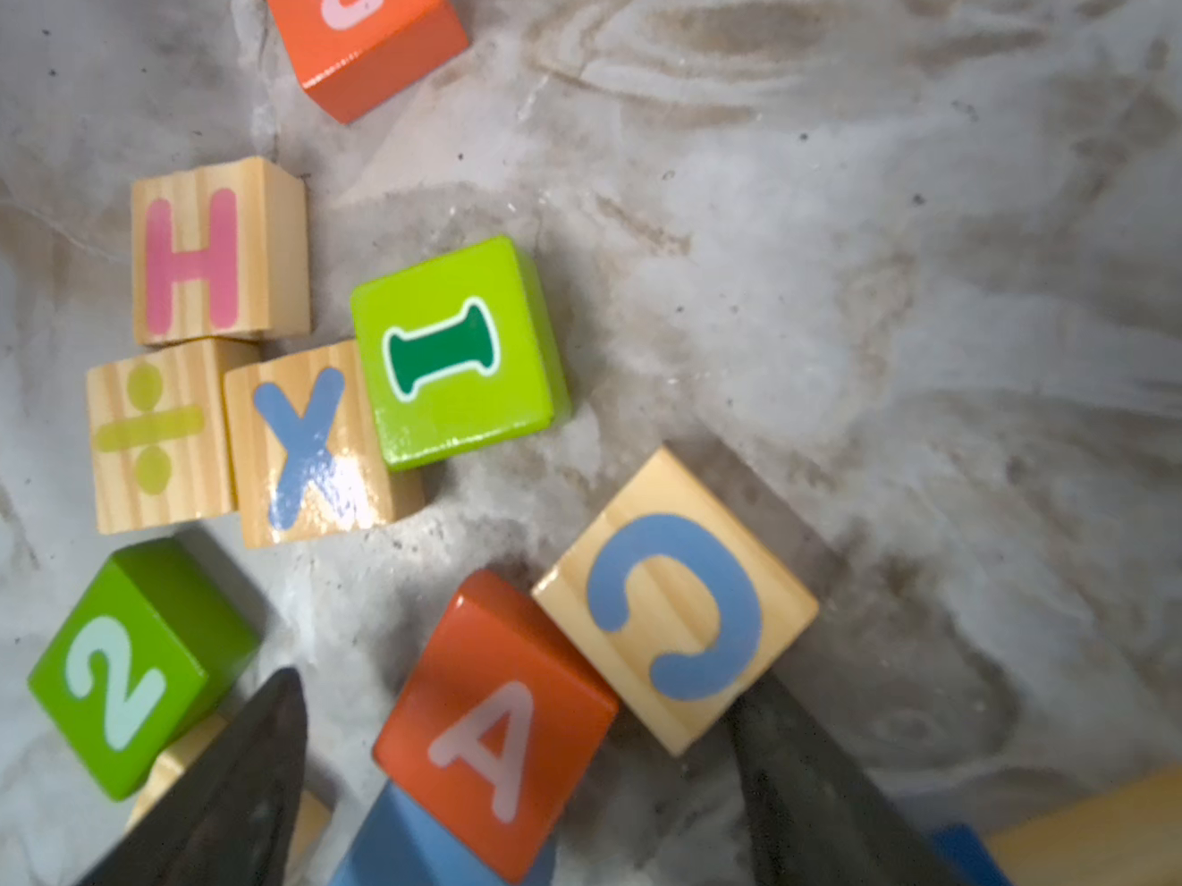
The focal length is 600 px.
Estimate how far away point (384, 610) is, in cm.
11.2
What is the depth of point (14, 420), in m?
0.137
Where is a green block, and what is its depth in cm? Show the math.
Pixel: (154, 644)
Edges: (76, 606), (197, 720)
Span in pixels = √((197 − 76)² + (720 − 606)²) = 166 px
Actual span ≈ 3.0 cm
Depth = focal length × actual span ÷ span in pixels = 600 × 3.0 ÷ 166 = 10.8 cm
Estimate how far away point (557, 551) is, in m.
0.106
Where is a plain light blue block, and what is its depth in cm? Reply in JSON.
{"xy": [404, 856], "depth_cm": 9.5}
